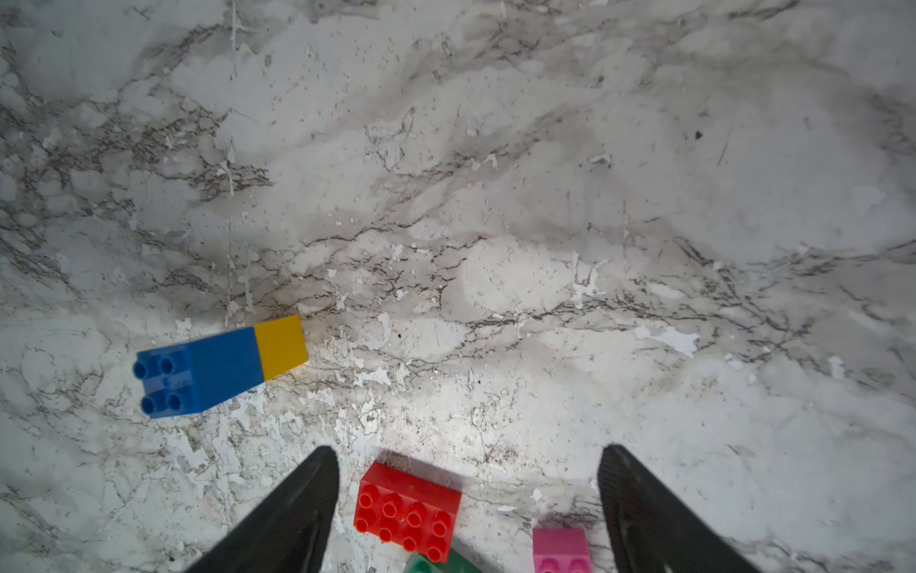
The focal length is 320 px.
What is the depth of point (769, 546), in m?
0.180
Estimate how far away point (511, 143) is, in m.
0.190
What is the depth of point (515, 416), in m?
0.202
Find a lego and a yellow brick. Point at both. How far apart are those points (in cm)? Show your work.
Lego: pixel (405, 508), depth ≈ 20.0 cm
Yellow brick: pixel (281, 339), depth ≈ 20.5 cm
Gap across the image ≈ 12.6 cm
Depth gap = 20.5 - 20.0 = 0.5 cm
Straight-line distance = √(gap across the image² + depth gap²) = √(12.6² + 0.5²) = 12.6 cm
